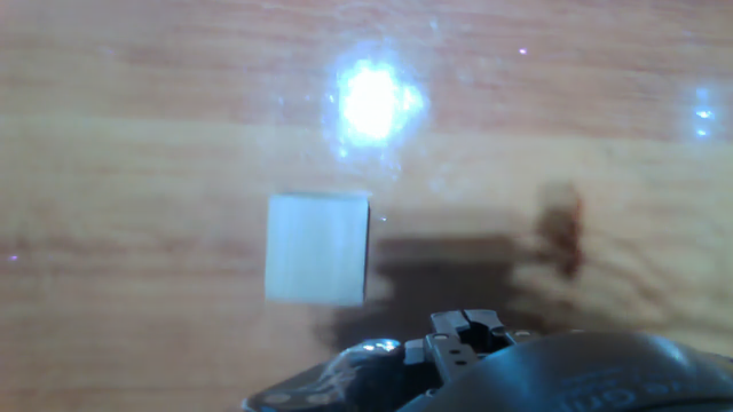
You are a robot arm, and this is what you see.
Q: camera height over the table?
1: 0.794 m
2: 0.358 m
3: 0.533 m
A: 2
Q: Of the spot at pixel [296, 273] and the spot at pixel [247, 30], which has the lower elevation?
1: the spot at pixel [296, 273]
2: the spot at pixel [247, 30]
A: 2
